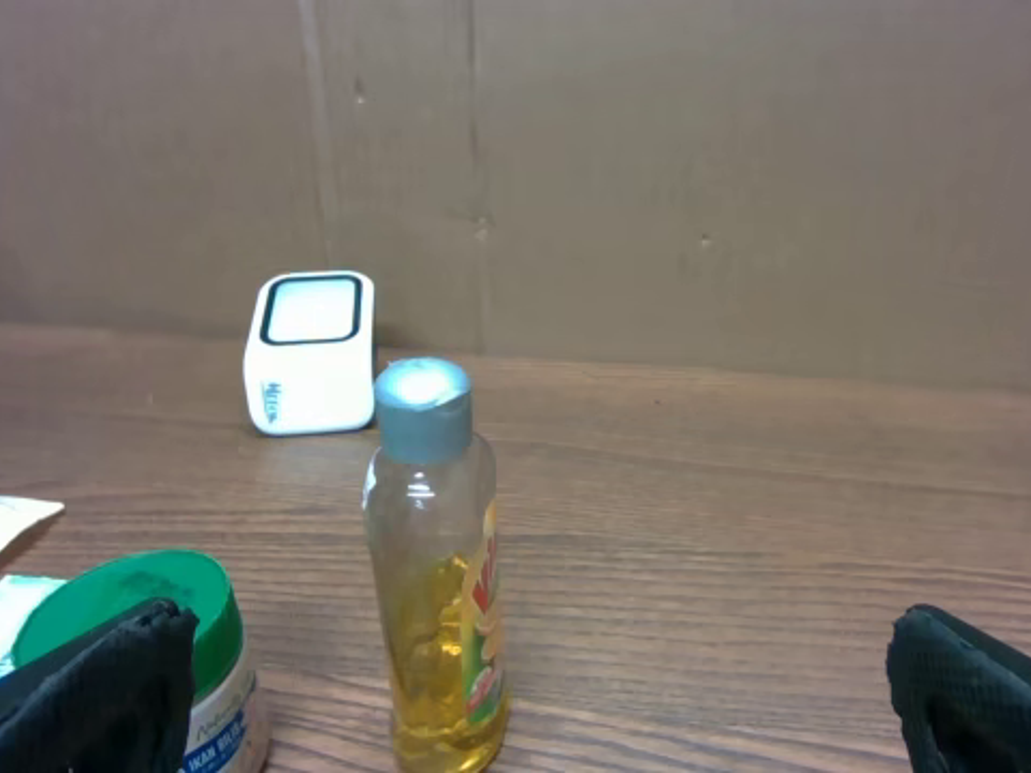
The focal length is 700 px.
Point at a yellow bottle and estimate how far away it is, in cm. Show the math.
Position in the image: (432, 479)
Edges: (375, 569), (497, 562)
Apparent size = √((497 - 375)² + (569 - 562)²) = 122 px
Physical size ≈ 4.2 cm
Distance = focal length × physical size / apparent size = 700 × 4.2 / 122 = 24.1 cm
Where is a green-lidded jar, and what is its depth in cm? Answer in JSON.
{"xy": [181, 576], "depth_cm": 25.4}
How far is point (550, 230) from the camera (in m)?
0.600
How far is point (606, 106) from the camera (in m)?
0.552
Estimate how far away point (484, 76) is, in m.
0.558
